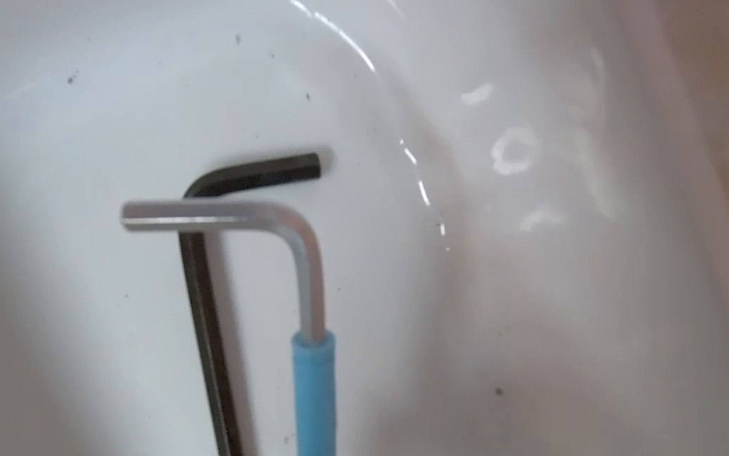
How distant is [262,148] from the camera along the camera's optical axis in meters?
0.122

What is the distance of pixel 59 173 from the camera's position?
0.113 metres

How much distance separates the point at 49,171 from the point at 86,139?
1.2 cm

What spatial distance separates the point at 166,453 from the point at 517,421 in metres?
0.096

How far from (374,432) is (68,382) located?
8.2cm

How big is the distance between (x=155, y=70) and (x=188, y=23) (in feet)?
0.043

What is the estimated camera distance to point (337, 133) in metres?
0.124

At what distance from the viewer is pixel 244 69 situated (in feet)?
0.394

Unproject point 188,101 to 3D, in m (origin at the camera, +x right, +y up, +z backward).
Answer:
(-0.045, 0.029, -0.119)

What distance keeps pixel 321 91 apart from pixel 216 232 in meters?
0.043

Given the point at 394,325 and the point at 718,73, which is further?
the point at 718,73

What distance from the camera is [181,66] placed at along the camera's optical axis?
0.117 metres

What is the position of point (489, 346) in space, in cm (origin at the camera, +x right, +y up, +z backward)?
(3.3, -3.1, -13.0)

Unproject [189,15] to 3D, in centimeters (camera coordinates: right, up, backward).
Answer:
(-4.3, 4.7, -11.5)

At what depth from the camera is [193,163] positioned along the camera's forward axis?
120 millimetres

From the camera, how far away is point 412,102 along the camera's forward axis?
0.123 m

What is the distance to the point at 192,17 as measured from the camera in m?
0.116

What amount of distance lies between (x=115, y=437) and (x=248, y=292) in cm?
5.0

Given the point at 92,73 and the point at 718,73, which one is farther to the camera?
the point at 718,73

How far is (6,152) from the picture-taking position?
0.355 feet
